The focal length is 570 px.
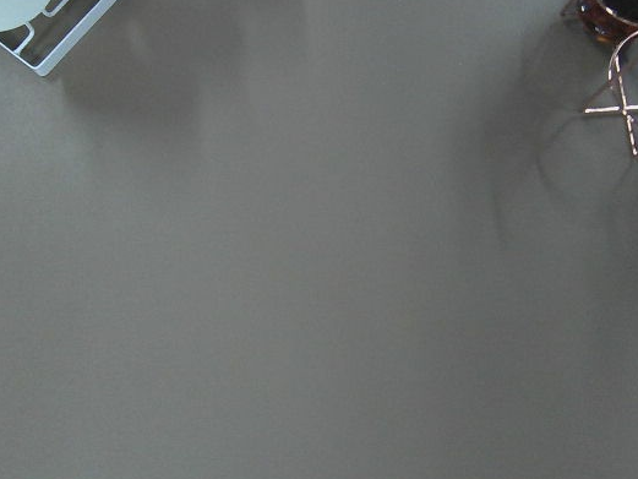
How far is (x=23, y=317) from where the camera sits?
0.444 meters

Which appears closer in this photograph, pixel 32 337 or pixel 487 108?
pixel 32 337

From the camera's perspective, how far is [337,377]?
17.09 inches

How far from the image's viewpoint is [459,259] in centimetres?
44.9

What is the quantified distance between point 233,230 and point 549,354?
0.263 m

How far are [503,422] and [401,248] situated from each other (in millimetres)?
151

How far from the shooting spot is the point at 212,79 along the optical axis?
1.567 ft

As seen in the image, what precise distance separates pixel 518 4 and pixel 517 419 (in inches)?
13.61

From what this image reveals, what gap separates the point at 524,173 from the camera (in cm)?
46.1

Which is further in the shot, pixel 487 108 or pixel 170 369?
pixel 487 108

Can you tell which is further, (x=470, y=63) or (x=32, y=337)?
(x=470, y=63)

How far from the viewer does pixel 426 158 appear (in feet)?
1.522

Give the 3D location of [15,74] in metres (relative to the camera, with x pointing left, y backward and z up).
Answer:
(0.256, -0.480, 0.139)

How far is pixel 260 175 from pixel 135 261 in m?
0.119

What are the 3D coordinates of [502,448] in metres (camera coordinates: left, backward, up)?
(-0.136, -0.424, -0.155)

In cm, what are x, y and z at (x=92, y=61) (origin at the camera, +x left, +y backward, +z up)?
(19.2, -48.1, 15.0)

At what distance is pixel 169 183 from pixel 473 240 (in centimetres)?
24.8

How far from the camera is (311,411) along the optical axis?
1.411ft

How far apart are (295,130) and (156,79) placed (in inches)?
4.97

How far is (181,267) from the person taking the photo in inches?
17.71

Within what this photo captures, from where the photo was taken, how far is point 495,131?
1.534ft
